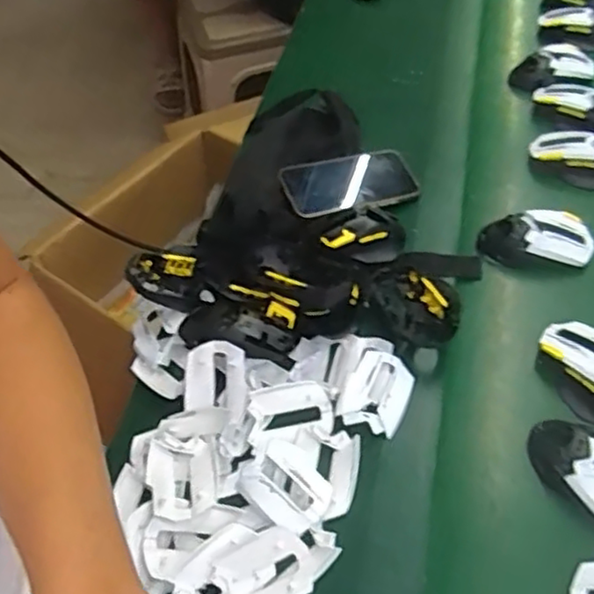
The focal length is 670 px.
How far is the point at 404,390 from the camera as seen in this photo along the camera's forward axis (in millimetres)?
629

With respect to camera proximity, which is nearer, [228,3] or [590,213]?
[590,213]

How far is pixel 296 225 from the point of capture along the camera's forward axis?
0.727m

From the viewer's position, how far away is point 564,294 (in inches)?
27.55

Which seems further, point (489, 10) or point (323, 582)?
point (489, 10)

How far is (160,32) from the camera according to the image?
6.673ft

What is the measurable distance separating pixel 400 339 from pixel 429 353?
0.034 m

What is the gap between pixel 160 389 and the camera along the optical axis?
66.5cm

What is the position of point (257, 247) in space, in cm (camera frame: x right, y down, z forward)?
(-4.1, -5.3, 71.2)

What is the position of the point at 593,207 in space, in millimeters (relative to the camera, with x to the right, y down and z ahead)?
(351, -106, 772)

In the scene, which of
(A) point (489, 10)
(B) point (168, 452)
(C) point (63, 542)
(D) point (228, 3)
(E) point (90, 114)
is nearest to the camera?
(C) point (63, 542)

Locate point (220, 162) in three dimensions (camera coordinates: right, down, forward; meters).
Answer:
(-0.126, -0.225, 1.105)

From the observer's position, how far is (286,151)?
2.621 ft

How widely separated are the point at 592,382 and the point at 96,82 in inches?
77.36

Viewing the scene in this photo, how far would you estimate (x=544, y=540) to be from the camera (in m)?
0.546

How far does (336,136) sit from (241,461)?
0.413 m

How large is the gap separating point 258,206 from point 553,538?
16.30 inches

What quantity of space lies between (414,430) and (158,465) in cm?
23.1

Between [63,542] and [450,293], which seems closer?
[63,542]

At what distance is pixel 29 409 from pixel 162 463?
0.263 m

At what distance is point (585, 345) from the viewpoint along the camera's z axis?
2.051 ft

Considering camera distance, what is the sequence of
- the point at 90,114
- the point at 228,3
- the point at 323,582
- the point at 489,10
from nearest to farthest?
the point at 323,582
the point at 489,10
the point at 228,3
the point at 90,114

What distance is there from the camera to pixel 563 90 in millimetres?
853
